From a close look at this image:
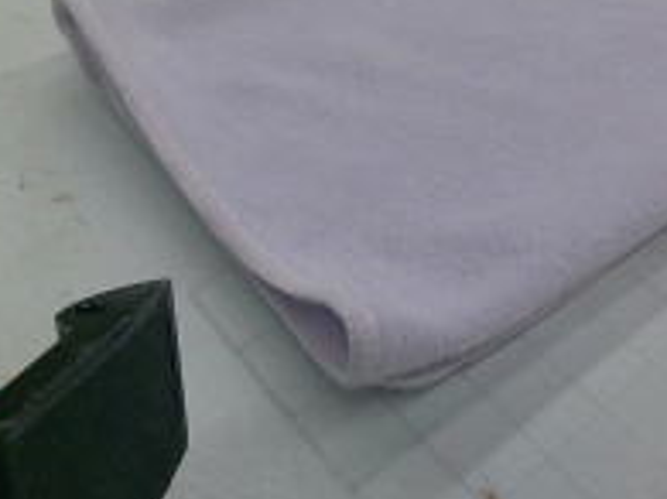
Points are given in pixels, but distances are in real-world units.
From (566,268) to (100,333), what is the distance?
135 millimetres

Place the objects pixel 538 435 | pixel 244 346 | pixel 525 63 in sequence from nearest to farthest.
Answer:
pixel 538 435 < pixel 244 346 < pixel 525 63

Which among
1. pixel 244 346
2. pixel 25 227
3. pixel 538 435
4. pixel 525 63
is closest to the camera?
pixel 538 435

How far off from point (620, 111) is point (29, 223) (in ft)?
0.597

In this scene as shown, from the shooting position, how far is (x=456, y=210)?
207 mm

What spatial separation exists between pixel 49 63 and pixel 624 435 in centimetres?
22.4

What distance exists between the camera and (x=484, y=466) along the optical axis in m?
0.166

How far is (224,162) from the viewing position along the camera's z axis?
0.727ft

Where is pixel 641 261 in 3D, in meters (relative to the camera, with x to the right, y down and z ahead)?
(0.088, 0.003, 0.203)

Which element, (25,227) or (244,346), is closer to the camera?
(244,346)

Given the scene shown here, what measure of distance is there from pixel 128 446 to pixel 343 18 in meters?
0.209

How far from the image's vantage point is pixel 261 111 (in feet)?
0.775

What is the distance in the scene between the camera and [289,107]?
0.237 metres

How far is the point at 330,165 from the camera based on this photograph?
0.221 metres

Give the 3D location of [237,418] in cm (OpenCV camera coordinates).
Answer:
(-2.2, 4.0, 17.8)

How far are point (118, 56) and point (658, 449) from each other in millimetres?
192

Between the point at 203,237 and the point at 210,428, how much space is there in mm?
60

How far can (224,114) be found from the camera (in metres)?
0.236

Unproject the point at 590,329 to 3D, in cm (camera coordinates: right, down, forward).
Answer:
(6.8, 2.1, 18.9)

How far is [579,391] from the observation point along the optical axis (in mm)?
177

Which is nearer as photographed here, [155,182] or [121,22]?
[155,182]

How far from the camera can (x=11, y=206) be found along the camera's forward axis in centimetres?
22.7

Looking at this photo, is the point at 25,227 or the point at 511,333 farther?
the point at 25,227
